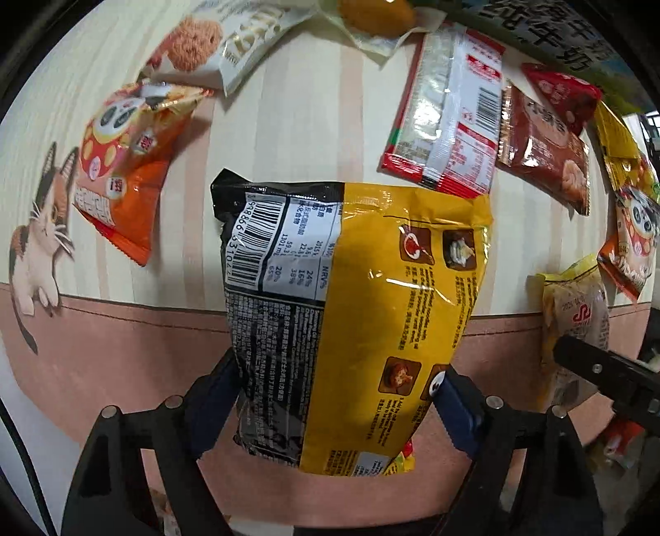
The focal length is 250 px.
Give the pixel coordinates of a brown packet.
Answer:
(545, 153)

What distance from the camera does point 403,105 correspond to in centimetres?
12.3

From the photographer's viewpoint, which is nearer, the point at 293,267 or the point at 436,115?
the point at 293,267

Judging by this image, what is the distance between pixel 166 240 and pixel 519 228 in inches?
9.01

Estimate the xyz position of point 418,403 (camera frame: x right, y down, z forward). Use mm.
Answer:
(34, 47, 85)

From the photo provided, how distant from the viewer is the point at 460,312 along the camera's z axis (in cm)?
8.0

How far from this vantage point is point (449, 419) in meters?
0.076

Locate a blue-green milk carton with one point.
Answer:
(536, 41)

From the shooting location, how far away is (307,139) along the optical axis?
0.128 meters

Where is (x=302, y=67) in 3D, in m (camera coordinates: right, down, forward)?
(-0.018, -0.133, 0.119)

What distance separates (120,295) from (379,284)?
18.5 centimetres

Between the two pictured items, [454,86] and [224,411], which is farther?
[454,86]

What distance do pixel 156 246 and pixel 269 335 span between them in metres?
0.112

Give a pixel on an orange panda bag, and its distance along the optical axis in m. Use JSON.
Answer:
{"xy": [124, 165], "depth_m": 0.108}

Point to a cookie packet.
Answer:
[215, 54]

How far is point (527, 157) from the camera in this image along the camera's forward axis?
0.122m

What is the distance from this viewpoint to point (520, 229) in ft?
0.433

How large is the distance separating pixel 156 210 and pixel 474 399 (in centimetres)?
19.5

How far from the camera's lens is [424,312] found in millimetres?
81

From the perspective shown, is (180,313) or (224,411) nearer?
(224,411)

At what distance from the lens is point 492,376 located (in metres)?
0.147
